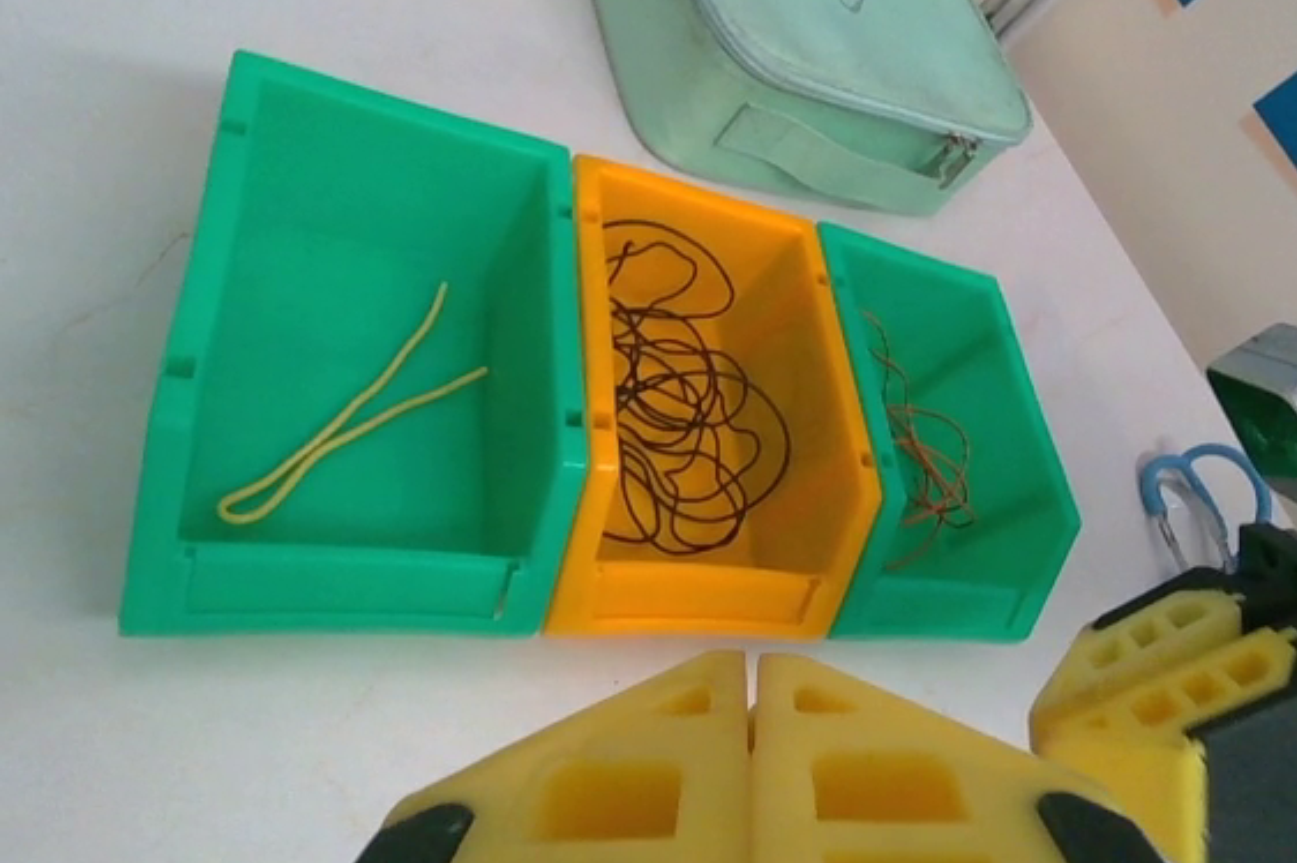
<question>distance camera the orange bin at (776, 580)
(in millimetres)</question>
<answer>347 mm</answer>
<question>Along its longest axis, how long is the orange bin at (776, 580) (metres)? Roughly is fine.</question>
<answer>0.18 m</answer>
